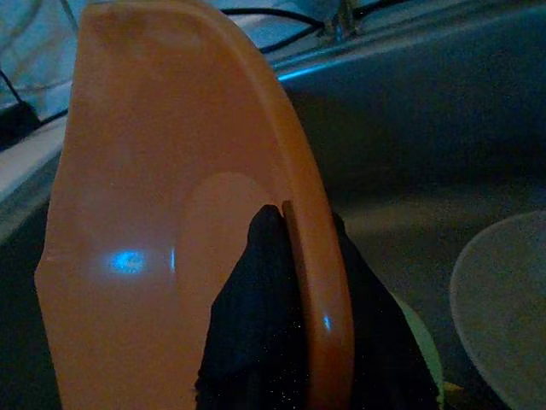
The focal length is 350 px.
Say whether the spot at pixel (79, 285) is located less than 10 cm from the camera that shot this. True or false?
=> False
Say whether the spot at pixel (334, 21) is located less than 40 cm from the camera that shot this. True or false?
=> True
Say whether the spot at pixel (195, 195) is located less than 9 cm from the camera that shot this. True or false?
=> False
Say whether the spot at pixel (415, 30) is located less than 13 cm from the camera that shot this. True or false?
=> False
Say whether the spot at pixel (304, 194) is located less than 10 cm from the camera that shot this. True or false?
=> True
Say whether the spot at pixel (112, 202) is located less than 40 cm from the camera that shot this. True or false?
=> True
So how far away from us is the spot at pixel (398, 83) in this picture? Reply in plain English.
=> Approximately 28.4 cm.
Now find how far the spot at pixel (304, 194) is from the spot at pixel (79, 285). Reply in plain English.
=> Somewhere around 18.0 cm.
